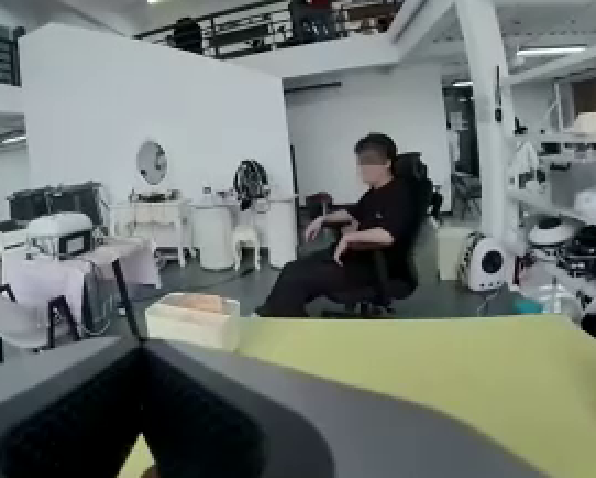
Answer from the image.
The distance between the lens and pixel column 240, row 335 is 0.9m.
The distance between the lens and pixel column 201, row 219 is 3.7m.
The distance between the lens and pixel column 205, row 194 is 3.7m.
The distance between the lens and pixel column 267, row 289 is 3.3m.
